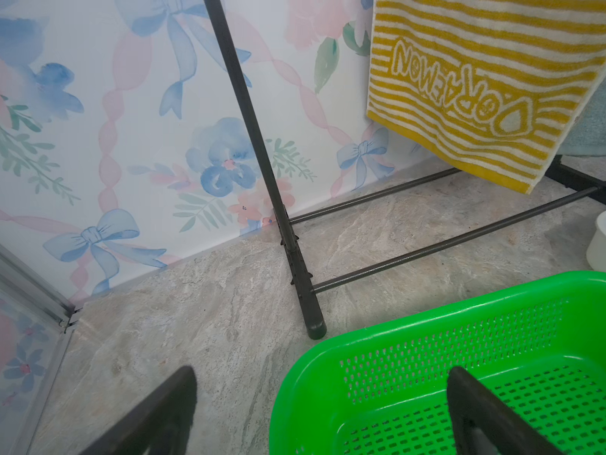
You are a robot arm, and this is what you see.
[request] Could you estimate how far the yellow towel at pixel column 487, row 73 is from the fingertips of the gripper? In cm, please.
[reply] 36.6 cm
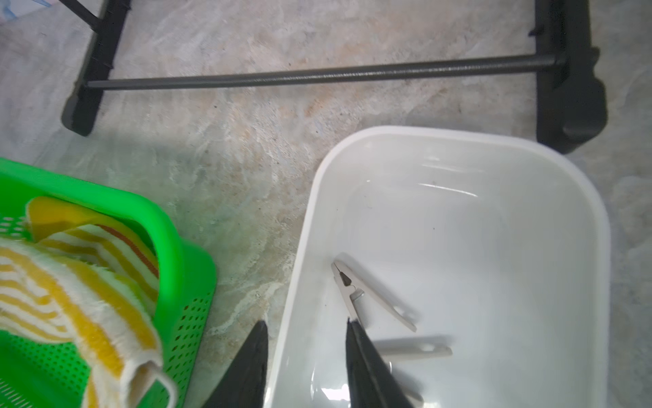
[request] Could you estimate how far the white tub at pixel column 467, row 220 is from the fingertips of the gripper? In cm, please.
[reply] 16.5 cm
